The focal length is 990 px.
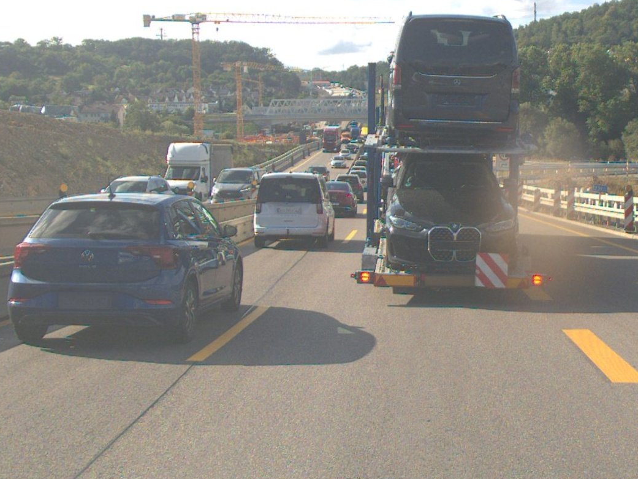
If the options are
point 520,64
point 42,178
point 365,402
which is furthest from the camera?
point 42,178

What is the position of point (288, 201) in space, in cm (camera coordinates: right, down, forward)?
(-72, -89, 2416)

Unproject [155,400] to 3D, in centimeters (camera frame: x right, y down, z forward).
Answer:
(-116, 110, 734)

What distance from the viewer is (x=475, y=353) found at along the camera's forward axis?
9.21m

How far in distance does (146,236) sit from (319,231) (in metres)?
14.8

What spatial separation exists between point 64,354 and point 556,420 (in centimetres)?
479

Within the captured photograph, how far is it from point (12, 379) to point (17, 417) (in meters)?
1.78

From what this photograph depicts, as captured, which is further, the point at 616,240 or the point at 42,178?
the point at 42,178

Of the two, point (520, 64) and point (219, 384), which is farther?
point (520, 64)

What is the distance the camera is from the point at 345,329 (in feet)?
36.0

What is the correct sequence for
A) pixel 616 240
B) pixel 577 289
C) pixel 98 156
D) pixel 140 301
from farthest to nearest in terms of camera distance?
pixel 98 156
pixel 616 240
pixel 577 289
pixel 140 301

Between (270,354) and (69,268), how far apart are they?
6.40 ft

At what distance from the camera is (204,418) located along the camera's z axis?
22.5 ft

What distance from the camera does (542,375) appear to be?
26.5 ft

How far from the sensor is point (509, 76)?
13.2m

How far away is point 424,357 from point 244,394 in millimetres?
2142

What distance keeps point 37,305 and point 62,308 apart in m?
0.22

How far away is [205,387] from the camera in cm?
783

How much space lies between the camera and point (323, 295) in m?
14.4

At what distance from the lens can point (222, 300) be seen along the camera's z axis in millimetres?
11624

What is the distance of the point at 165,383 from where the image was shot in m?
8.16

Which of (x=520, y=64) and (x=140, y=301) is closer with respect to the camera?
(x=140, y=301)

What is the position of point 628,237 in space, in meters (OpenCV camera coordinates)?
(9.43, -0.05, 29.42)
